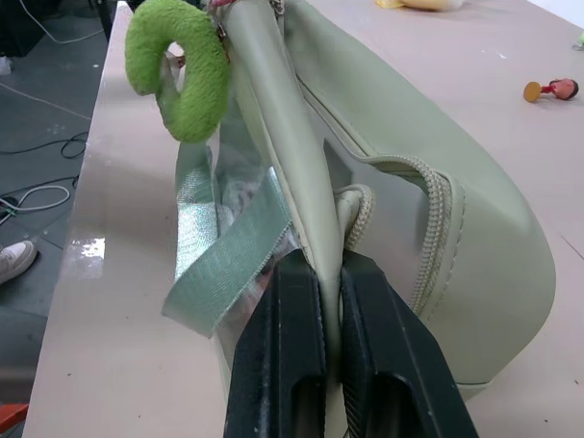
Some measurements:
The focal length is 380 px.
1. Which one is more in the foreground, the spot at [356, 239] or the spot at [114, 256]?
The spot at [356, 239].
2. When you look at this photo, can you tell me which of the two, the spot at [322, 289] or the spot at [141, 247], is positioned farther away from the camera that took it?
The spot at [141, 247].
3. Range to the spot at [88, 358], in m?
~0.219m.
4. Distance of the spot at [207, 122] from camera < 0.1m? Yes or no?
No.
